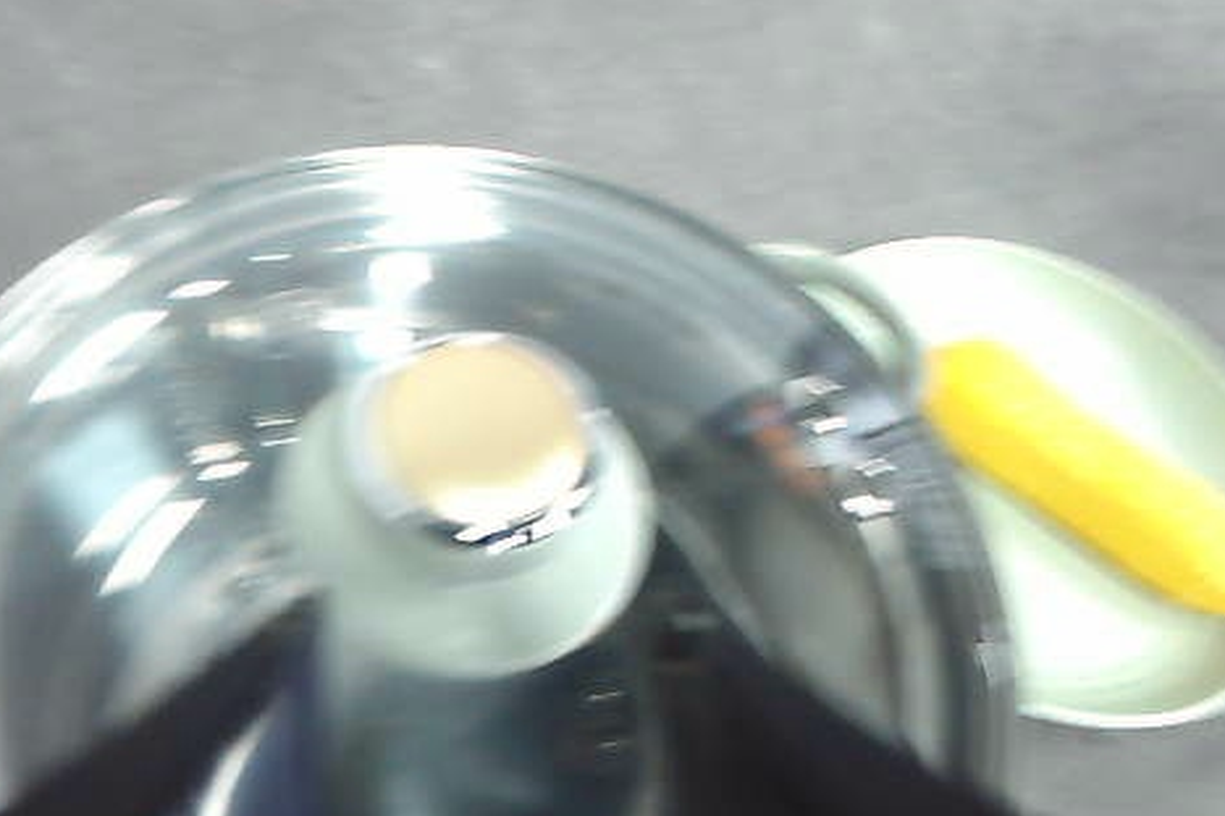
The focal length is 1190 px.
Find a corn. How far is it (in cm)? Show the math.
Position in the image: (1137, 507)
Endpoints: (1070, 530), (1130, 441)
Apparent size = √((1130 − 1070)² + (530 − 441)²) = 107 px
Physical size ≈ 3.8 cm
Depth = focal length × physical size / apparent size = 1190 × 3.8 / 107 = 42.3 cm
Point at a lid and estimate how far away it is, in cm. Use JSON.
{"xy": [473, 402], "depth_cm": 21.3}
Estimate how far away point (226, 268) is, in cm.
30.6
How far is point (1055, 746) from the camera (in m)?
0.400
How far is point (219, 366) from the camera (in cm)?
31.8
